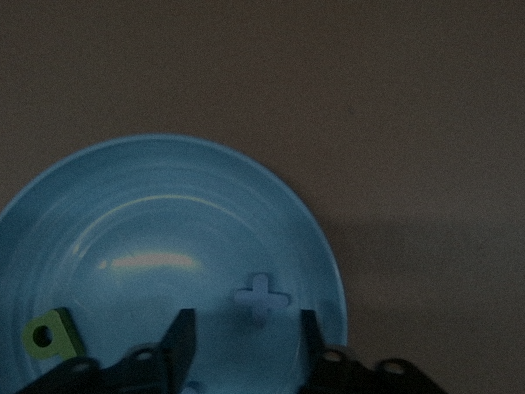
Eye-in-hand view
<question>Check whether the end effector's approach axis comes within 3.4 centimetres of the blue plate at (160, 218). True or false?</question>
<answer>False</answer>
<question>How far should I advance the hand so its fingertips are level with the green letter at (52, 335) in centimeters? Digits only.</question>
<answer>2.7</answer>
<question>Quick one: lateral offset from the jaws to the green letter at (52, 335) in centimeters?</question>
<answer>left 11.4</answer>
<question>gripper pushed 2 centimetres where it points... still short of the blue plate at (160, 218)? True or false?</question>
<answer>True</answer>
